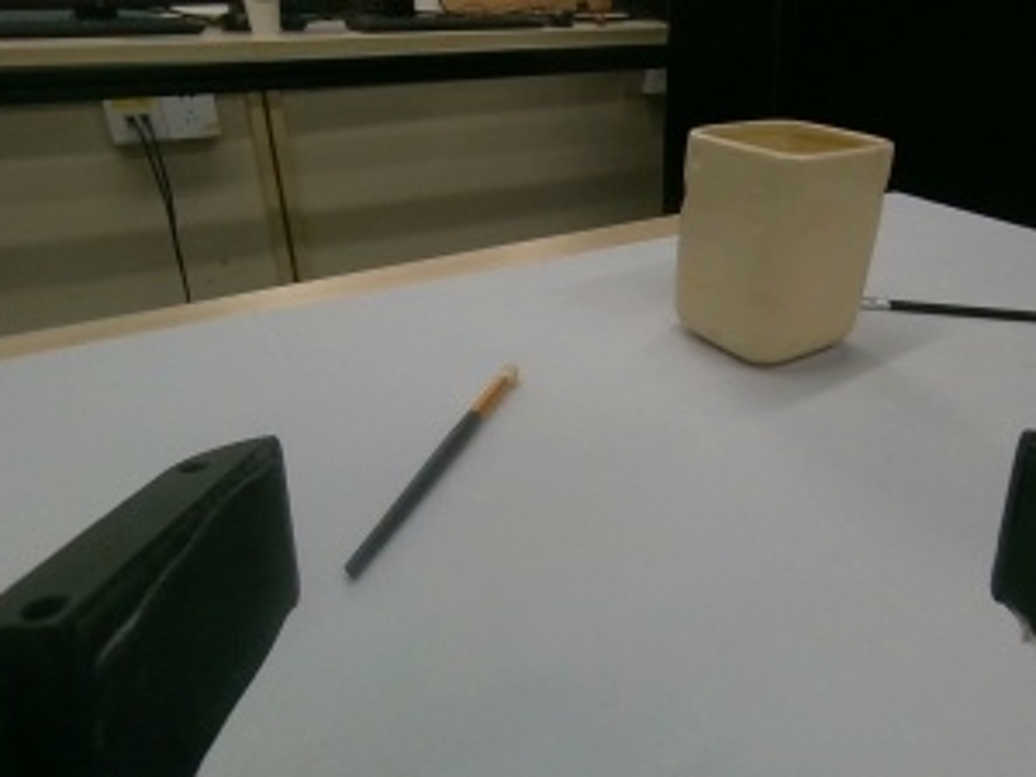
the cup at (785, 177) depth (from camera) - 34.0 cm
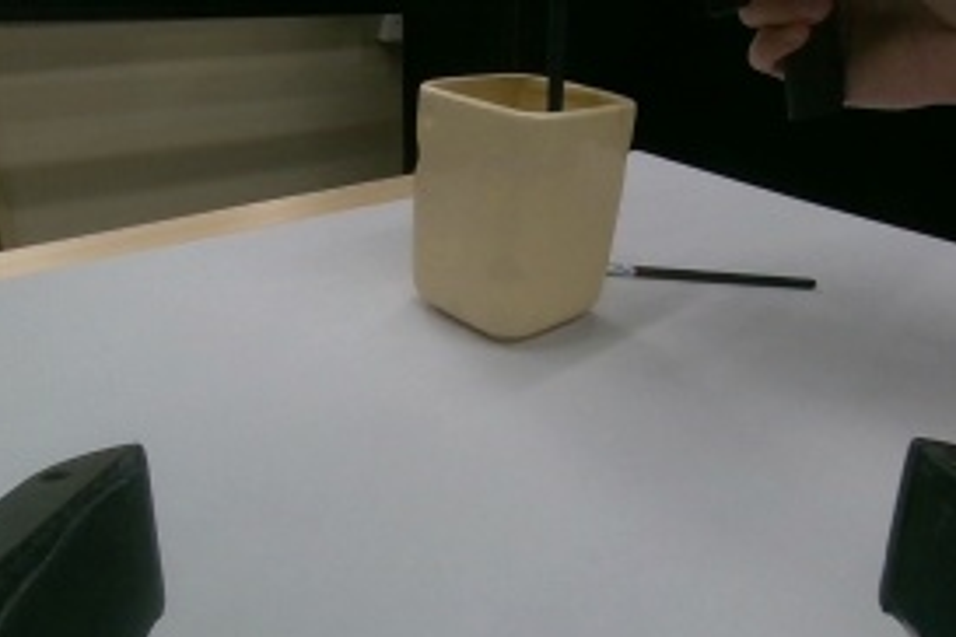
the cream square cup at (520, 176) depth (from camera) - 32.5 cm
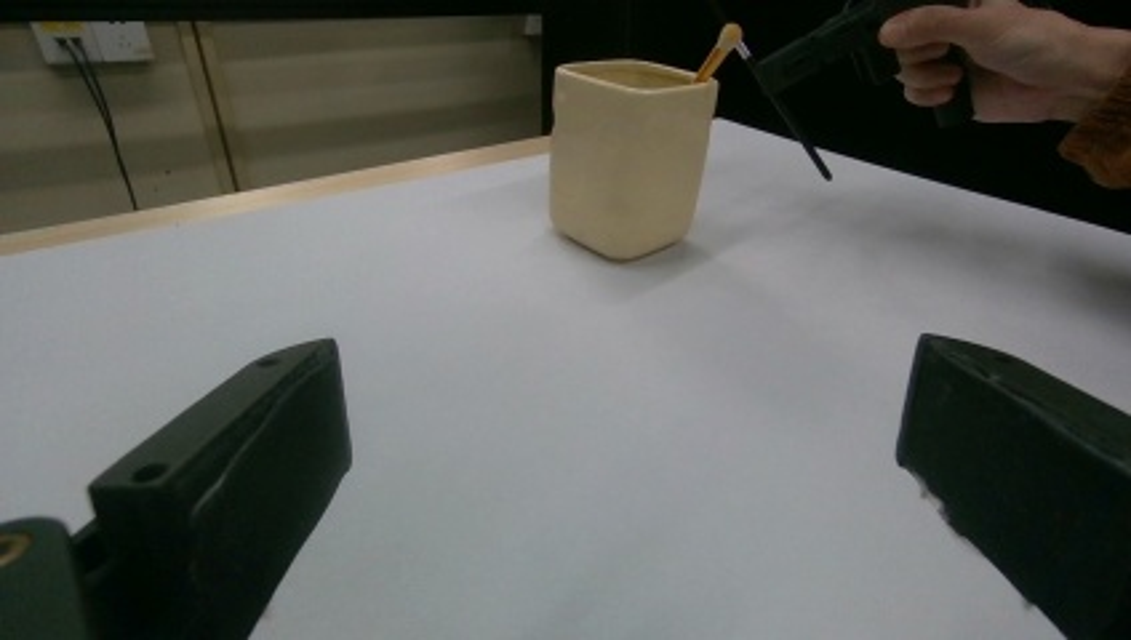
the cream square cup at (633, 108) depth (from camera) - 31.9 cm
